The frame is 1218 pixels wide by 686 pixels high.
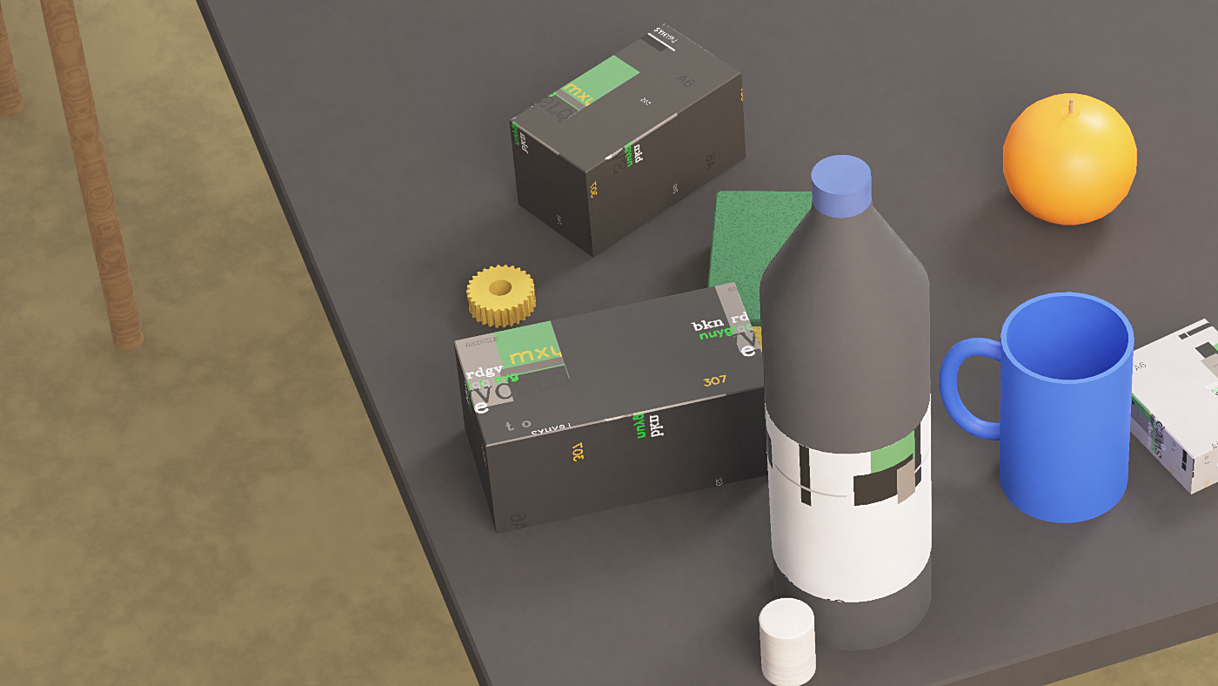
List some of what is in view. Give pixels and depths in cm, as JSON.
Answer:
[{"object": "box", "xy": [628, 139], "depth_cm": 227.9}, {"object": "mug", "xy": [1056, 405], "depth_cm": 206.1}]

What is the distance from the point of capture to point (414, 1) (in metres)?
2.504

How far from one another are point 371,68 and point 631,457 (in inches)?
17.39

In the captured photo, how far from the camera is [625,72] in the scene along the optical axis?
2325mm

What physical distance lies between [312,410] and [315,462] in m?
0.067

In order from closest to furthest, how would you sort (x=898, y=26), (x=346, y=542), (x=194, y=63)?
(x=898, y=26), (x=346, y=542), (x=194, y=63)

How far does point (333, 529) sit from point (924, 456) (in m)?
1.384

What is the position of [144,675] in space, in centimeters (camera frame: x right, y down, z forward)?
(-39.7, 28.4, 320.2)

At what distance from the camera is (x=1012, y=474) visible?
2121mm

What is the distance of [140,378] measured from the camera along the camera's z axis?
3.467 m

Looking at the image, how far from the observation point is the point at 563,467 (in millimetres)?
2122

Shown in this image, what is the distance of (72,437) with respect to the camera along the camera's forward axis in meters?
3.416

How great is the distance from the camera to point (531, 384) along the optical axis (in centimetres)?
212.9

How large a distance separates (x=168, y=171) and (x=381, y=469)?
1.576 feet

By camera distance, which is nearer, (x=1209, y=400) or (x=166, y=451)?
(x=1209, y=400)

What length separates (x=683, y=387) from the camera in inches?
83.42

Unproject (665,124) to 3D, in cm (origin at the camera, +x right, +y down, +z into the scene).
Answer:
(3.4, -13.3, 229.1)

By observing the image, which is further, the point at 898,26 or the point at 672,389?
the point at 898,26
